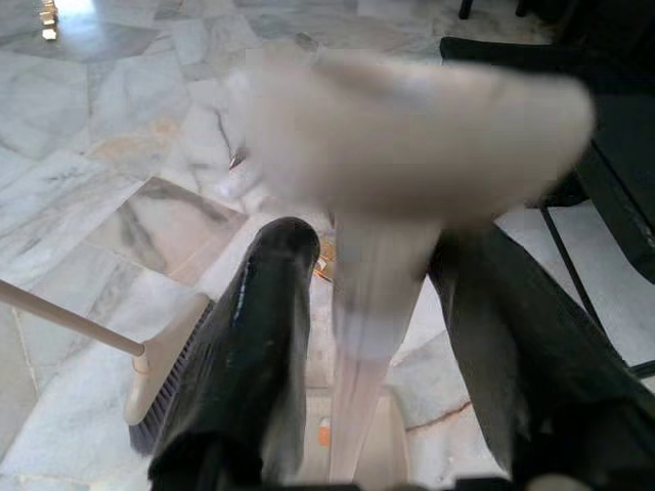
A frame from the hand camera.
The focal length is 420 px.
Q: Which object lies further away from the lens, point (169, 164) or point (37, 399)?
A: point (169, 164)
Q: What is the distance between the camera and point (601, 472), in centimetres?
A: 5.7
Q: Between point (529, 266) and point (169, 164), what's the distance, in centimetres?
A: 120.6
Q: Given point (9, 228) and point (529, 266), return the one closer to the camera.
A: point (529, 266)
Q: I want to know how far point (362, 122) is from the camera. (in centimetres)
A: 9.2
